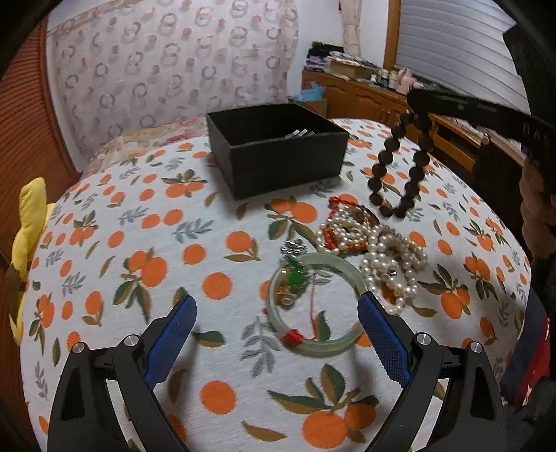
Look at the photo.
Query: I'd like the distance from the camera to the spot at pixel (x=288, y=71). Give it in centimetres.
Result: Around 170.7 cm
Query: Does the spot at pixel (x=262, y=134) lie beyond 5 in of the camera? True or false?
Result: True
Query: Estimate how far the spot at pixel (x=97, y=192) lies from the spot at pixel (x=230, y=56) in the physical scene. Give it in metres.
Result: Around 1.970 m
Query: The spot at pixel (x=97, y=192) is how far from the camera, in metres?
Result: Around 0.216 m
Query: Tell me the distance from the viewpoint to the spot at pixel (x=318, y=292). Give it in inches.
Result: Around 5.6 in
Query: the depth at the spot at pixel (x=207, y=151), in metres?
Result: Around 0.271 m
